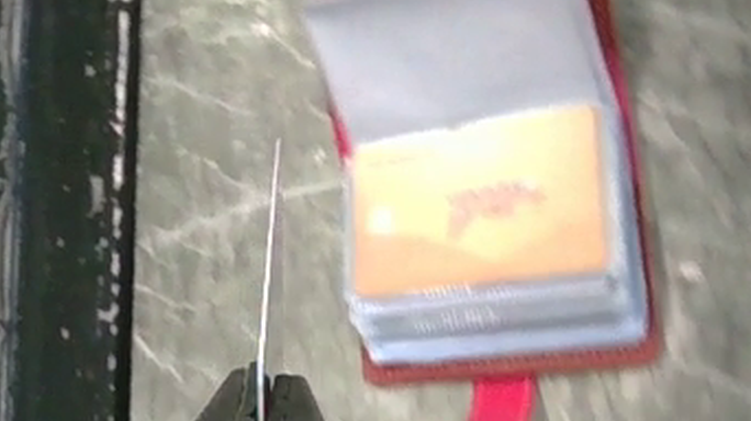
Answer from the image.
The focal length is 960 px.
(1) Give me a length estimate for the tan-orange credit card at 482,194. [centimetres]
Solution: 8.6
(2) Looking at the tan-orange credit card at 482,194, how wide is it, in centimetres?
Solution: 5.4
